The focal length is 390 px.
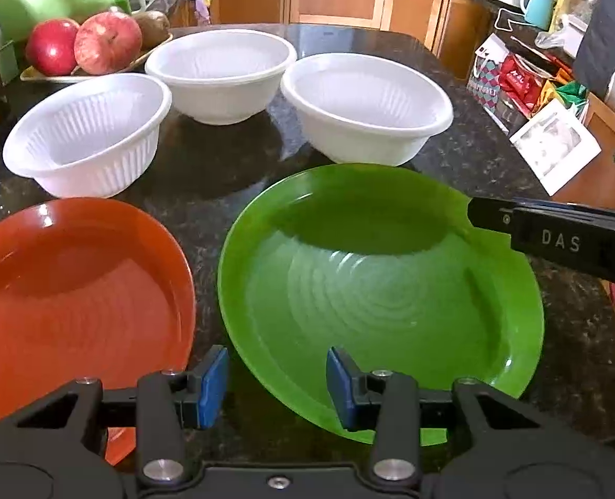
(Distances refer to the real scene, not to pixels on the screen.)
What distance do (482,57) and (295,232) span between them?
8.058 feet

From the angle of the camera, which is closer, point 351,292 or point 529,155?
point 351,292

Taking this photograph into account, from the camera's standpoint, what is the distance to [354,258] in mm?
233

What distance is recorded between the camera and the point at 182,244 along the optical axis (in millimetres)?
230

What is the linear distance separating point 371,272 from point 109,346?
0.152 metres

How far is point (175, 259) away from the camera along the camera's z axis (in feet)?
0.653

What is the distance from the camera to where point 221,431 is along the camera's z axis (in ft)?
0.526

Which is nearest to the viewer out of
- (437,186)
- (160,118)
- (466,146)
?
(160,118)

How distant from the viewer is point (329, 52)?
454 mm

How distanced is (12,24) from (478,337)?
741mm

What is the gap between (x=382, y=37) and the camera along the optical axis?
522 millimetres

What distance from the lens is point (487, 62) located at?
2.017 metres

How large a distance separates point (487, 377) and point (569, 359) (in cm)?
7.2

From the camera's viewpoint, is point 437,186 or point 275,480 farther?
point 437,186

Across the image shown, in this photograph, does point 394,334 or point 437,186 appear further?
point 437,186

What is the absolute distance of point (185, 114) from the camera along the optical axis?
30.0 cm

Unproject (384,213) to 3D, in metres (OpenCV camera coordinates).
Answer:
(0.051, -0.024, 0.258)

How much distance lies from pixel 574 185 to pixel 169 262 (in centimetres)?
162.3

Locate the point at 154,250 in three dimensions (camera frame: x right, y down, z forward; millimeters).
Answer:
(-86, 0, 210)

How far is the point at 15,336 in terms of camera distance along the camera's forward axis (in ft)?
0.569

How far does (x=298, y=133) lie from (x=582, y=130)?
1.382 m

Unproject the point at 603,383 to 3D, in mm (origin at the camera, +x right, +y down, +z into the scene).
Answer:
(195, 84, 189)

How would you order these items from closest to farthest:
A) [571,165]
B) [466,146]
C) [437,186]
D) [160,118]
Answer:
[160,118]
[437,186]
[466,146]
[571,165]
